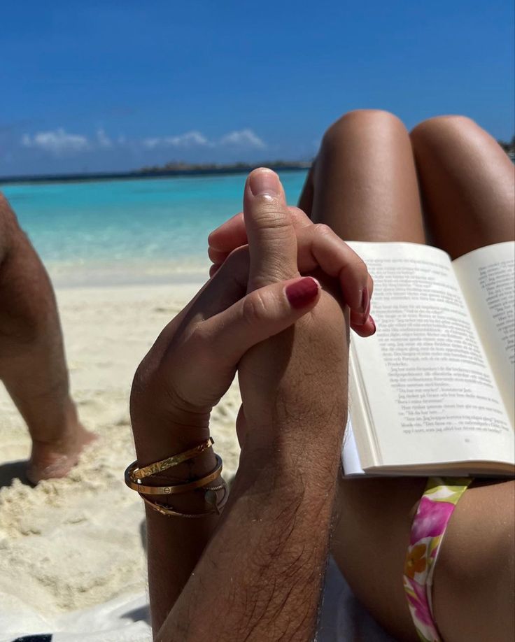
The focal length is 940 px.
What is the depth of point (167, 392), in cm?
58.8
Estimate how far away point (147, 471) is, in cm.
61.8
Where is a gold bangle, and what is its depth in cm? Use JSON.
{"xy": [174, 486], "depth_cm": 61.6}
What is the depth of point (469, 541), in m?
0.62
